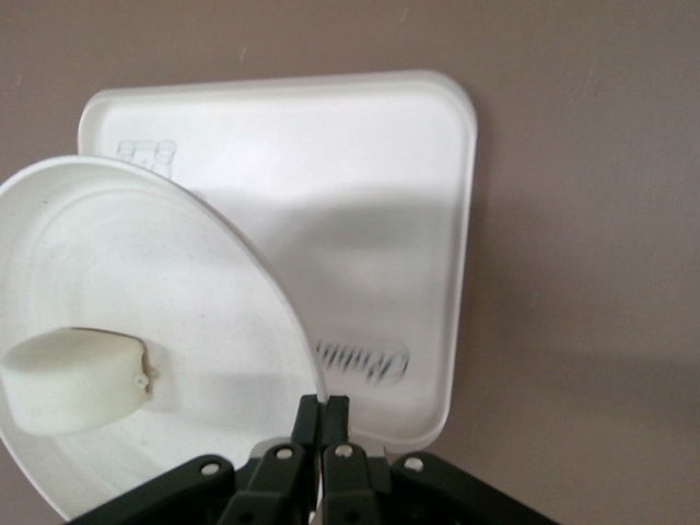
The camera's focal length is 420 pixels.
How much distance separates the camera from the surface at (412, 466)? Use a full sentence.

From the lens, the surface at (412, 466) is about 10.7 cm away.

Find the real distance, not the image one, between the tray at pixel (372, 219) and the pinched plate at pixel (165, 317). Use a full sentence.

The vector from the tray at pixel (372, 219) to the pinched plate at pixel (165, 317) has a length of 12.8 cm.

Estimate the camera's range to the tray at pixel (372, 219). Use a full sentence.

The z-distance from the camera to the tray at pixel (372, 219) is 25.9 cm.

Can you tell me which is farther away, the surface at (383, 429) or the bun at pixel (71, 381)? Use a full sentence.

Comparing how far the surface at (383, 429) and the bun at pixel (71, 381) are from the camera, the farther is the surface at (383, 429).

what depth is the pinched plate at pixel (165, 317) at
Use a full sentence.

The pinched plate at pixel (165, 317) has a depth from the camera of 19.8 cm.

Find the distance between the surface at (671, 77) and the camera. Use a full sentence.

The depth of the surface at (671, 77) is 19.6 cm.

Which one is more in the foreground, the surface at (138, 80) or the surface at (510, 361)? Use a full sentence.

Between the surface at (138, 80) and the surface at (510, 361), the one more in the foreground is the surface at (510, 361).

